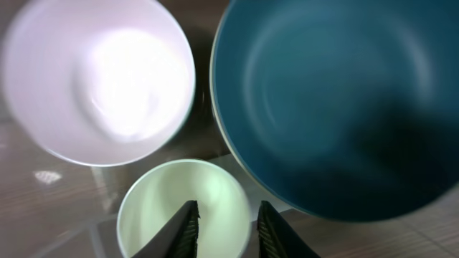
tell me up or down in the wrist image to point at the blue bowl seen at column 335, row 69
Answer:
up
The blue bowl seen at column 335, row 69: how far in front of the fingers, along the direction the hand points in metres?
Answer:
0.143 meters
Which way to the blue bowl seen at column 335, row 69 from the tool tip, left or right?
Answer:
right
